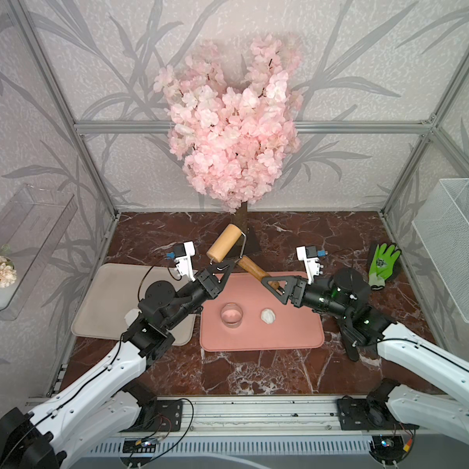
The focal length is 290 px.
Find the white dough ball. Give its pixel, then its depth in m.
(267, 316), 0.899 m
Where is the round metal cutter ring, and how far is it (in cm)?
(231, 313), 93.7 cm
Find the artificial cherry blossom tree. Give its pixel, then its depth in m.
(233, 140), 0.644 m
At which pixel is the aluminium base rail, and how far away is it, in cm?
(215, 432), 73.7 cm
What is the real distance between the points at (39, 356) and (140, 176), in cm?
68.3
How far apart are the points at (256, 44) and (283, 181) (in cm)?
59.3
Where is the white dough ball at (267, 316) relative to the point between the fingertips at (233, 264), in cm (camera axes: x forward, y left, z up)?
20.8, -10.5, -18.5
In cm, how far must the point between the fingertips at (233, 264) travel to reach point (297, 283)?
15.6
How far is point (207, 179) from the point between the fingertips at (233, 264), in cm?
21.3
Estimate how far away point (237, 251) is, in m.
1.092
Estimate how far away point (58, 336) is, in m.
0.903
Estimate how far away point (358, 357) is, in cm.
84.2
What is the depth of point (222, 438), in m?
0.734
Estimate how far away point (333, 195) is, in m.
1.220
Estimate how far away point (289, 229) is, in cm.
116.3
